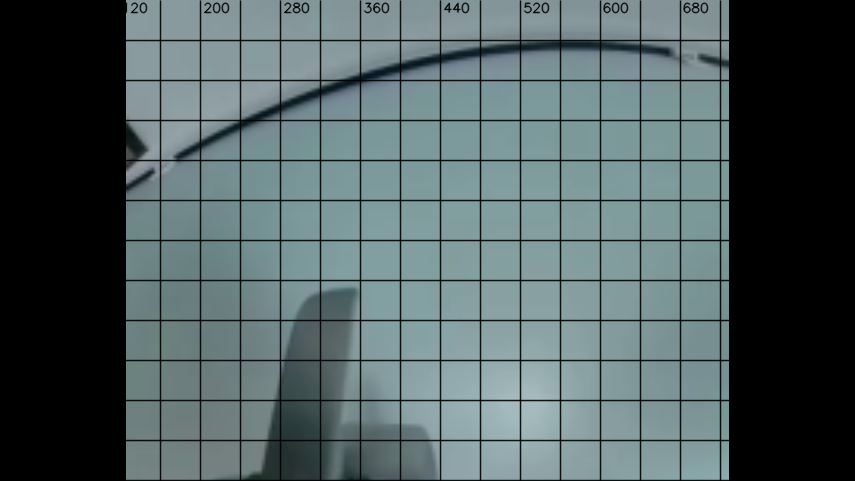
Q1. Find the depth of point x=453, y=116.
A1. Around 412 mm.

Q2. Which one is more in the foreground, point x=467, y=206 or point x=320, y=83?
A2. Point x=467, y=206.

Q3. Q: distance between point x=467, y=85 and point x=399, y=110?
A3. Around 126 mm.

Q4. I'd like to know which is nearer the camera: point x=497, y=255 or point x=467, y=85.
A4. Point x=497, y=255.

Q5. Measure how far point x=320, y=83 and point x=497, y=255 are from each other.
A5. Around 604 mm.

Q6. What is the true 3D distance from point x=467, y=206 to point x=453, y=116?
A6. Around 189 mm.

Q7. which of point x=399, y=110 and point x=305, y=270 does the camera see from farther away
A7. Point x=399, y=110.

